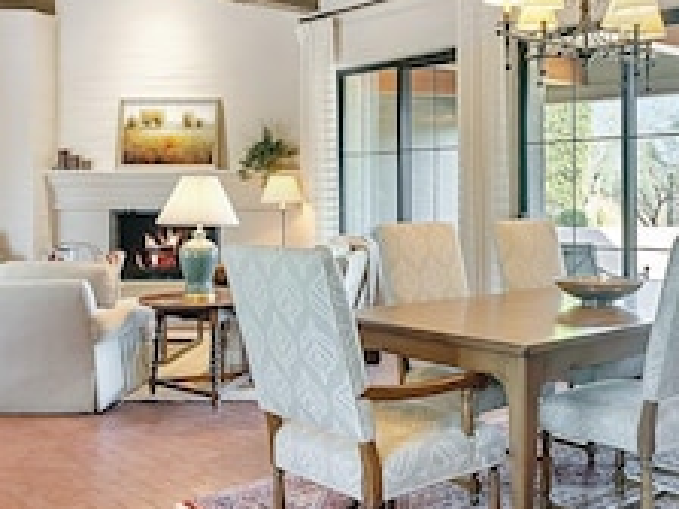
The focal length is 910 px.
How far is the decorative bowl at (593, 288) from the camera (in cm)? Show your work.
Edges: (556, 286), (642, 282)
Actual span ≈ 35.4 cm
Span in pixels = √((642 - 556)² + (286 - 282)²) = 86 px
Distance = focal length × actual span / span in pixels = 910 × 35.4 / 86 = 374.6 cm
